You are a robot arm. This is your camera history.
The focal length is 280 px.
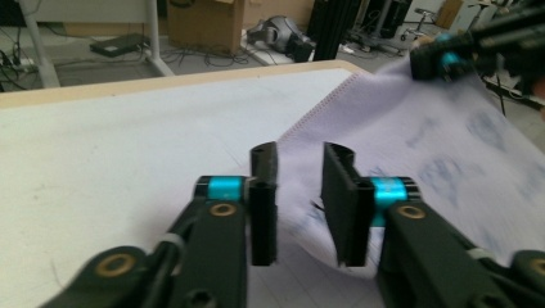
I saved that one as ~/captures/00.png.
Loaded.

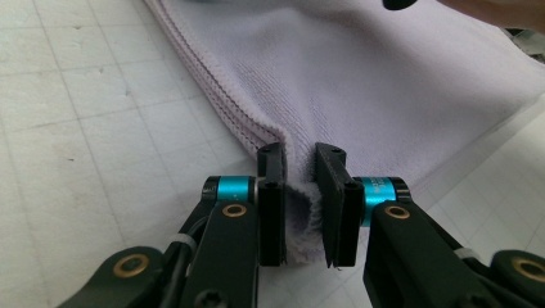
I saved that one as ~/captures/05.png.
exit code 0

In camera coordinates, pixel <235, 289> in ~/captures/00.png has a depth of 47 mm.
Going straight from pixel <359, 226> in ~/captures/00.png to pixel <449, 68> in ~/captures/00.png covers 174 mm.
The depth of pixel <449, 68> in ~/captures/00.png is 194 mm.
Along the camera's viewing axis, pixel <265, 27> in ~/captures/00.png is 2367 mm out.
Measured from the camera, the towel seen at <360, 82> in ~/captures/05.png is 168 mm away.
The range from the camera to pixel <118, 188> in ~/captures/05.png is 92 mm.
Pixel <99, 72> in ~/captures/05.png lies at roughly 111 mm from the camera.
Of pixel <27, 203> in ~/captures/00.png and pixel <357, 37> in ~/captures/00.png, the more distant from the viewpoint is pixel <357, 37> in ~/captures/00.png.
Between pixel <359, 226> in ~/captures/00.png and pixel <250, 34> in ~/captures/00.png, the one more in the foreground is pixel <359, 226> in ~/captures/00.png.
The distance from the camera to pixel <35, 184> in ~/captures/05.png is 83 mm.
